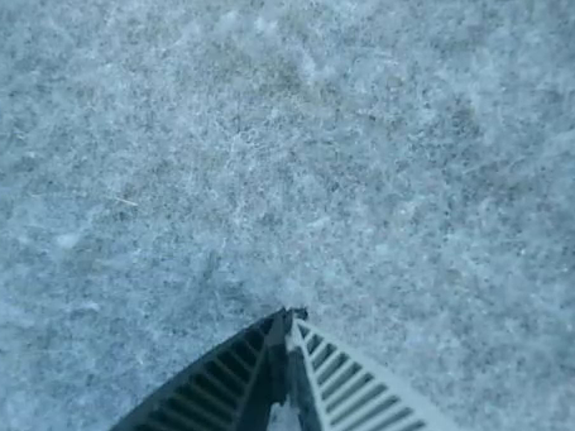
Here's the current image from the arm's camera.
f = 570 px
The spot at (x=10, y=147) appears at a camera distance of 0.143 m.
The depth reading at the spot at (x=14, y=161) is 0.143 m.
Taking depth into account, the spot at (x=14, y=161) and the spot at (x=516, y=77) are 0.122 m apart.
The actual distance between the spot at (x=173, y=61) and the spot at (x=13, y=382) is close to 0.085 m.
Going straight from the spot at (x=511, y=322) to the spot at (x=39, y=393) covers 0.110 m.
